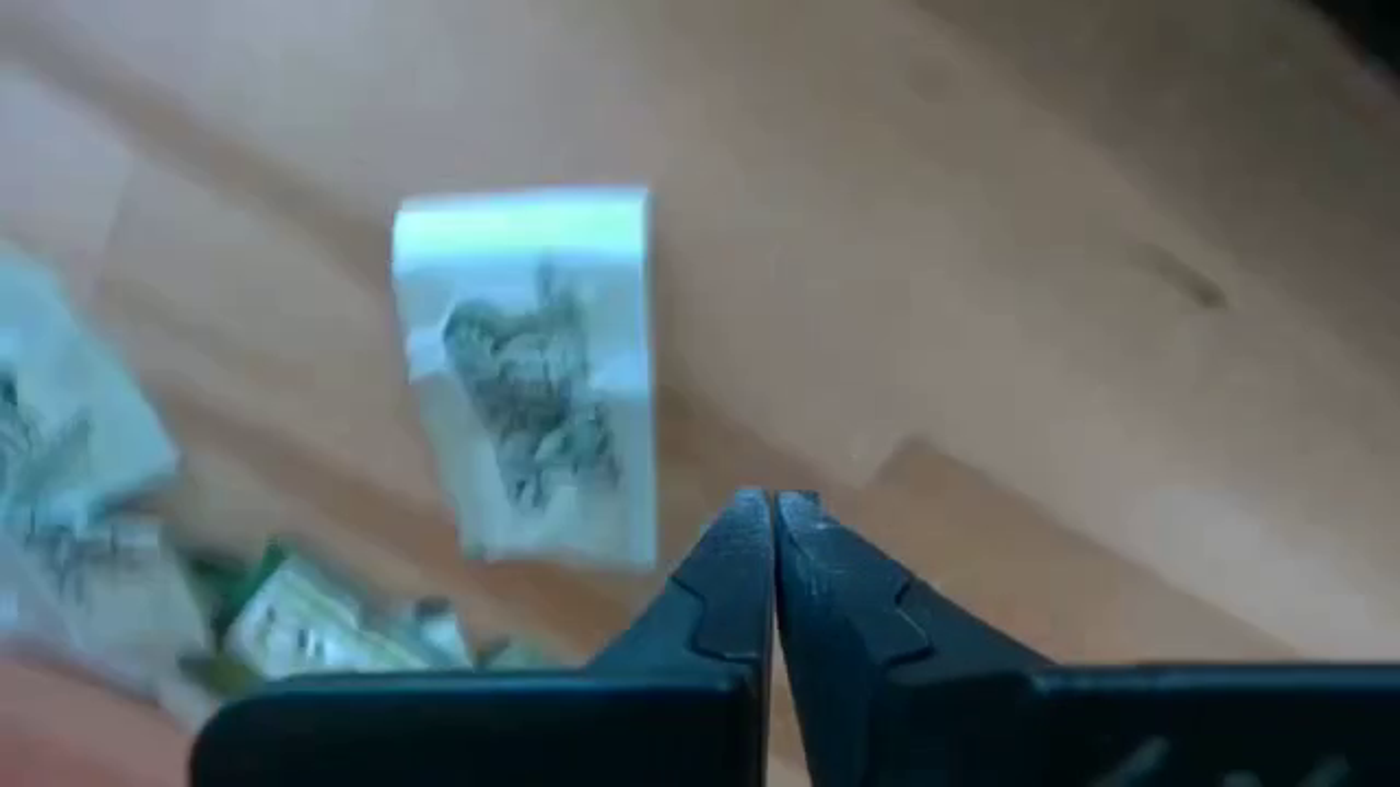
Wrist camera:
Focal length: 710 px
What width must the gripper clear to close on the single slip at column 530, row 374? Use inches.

1.5 in.

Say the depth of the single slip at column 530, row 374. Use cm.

10.3 cm.

